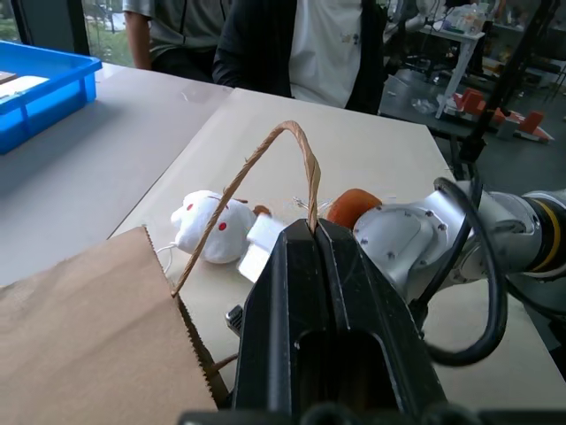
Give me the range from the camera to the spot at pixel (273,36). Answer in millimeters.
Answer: Maybe 891 mm.
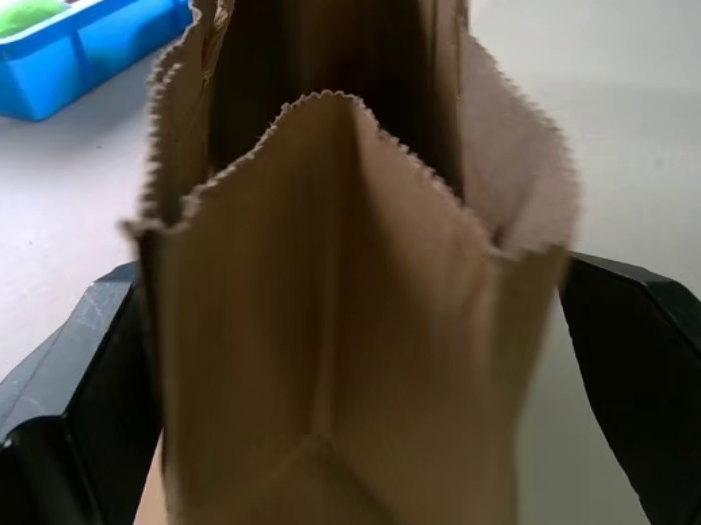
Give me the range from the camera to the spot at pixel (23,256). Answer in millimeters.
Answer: Maybe 245 mm.
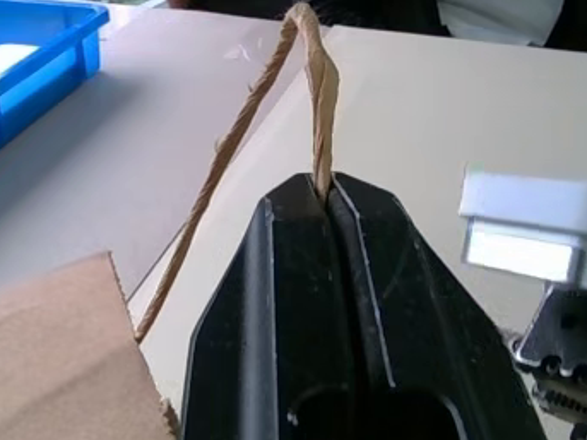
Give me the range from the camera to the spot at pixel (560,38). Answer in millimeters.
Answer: Maybe 970 mm.
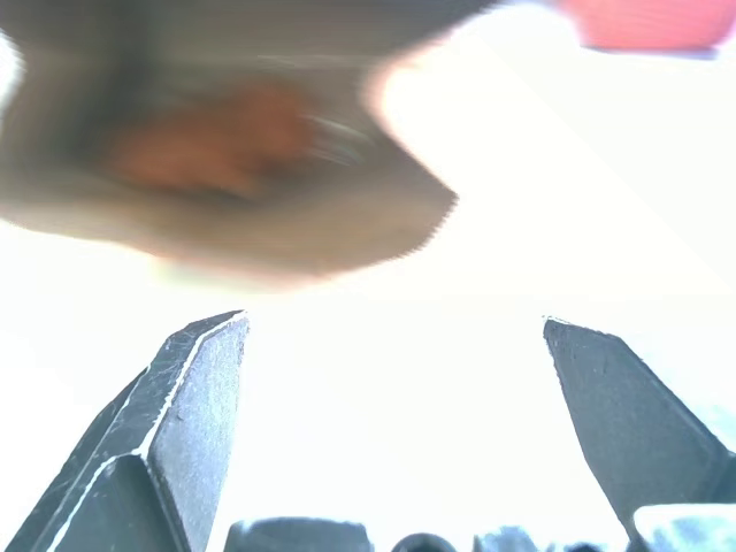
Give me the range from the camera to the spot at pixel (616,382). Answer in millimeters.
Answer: Maybe 77 mm.
